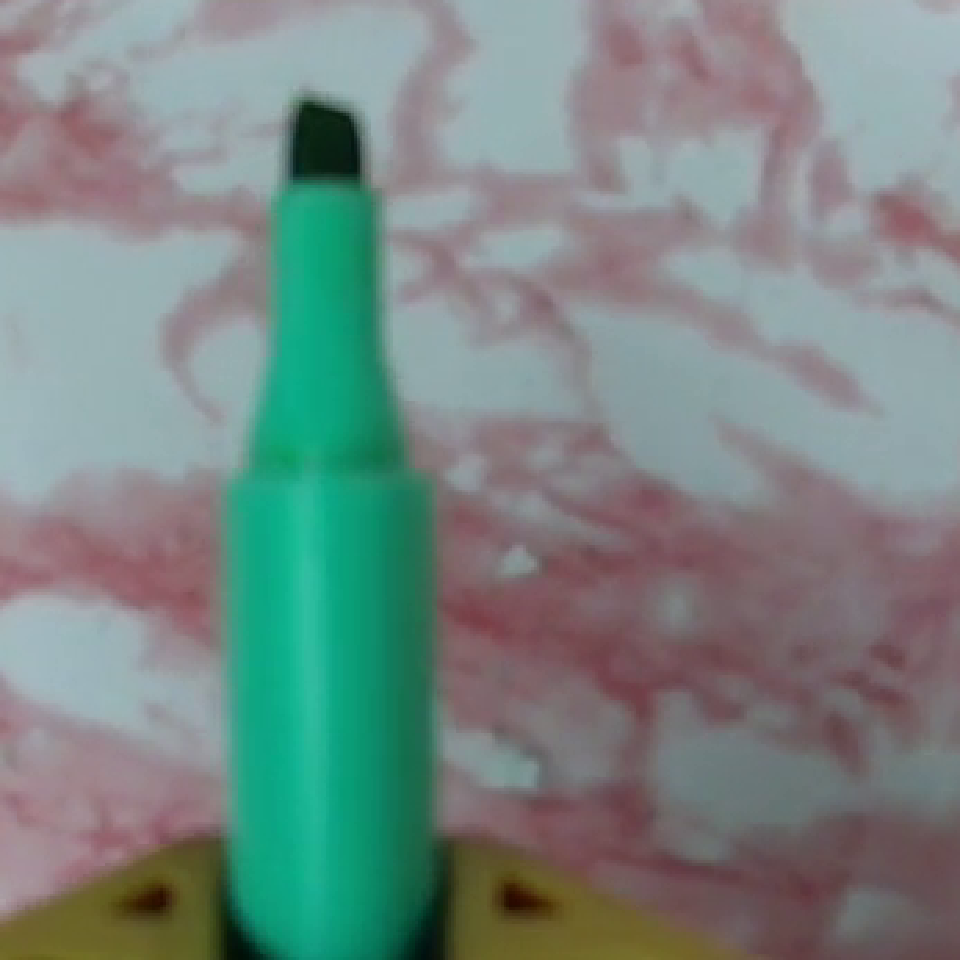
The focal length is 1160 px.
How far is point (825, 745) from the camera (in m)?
0.181
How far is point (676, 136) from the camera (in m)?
0.239
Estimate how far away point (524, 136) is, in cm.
24.4
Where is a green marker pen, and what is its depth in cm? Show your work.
Pixel: (327, 527)
Edge pixels: (228, 662), (433, 660)
Apparent size = √((433 − 228)² + (662 − 660)²) = 205 px
True size ≈ 1.4 cm
Depth = focal length × true size ÷ apparent size = 1160 × 1.4 ÷ 205 = 7.9 cm
